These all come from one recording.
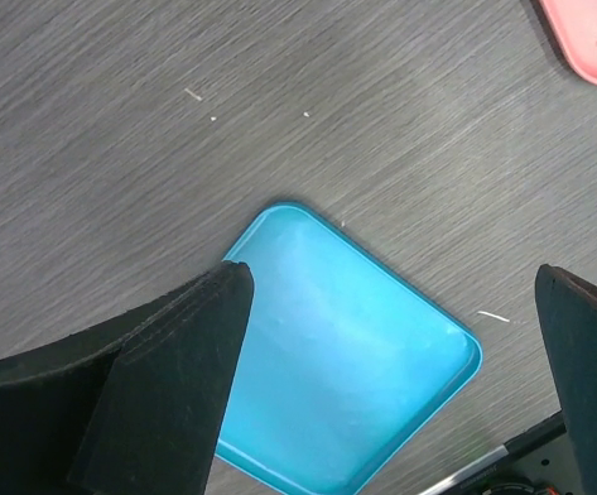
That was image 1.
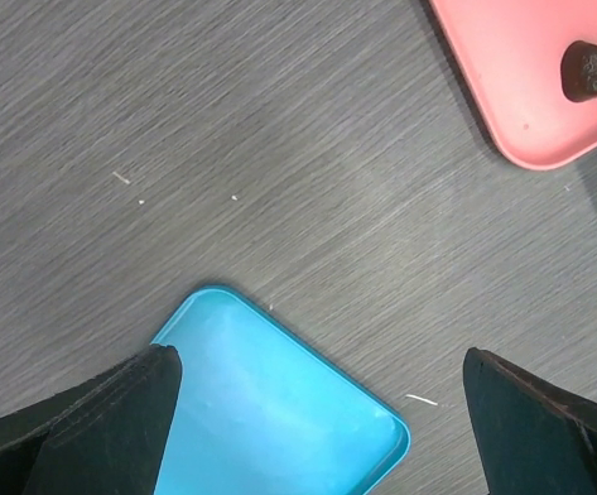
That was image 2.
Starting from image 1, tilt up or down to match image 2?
up
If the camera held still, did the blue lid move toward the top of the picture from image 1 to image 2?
no
